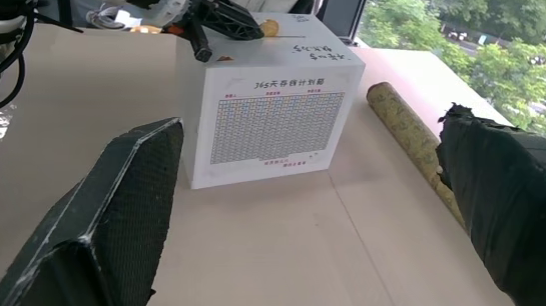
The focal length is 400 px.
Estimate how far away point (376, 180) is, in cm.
46.3
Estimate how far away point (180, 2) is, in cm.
30.8
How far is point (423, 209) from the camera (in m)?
0.438
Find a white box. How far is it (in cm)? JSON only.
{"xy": [263, 113], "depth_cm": 36.5}
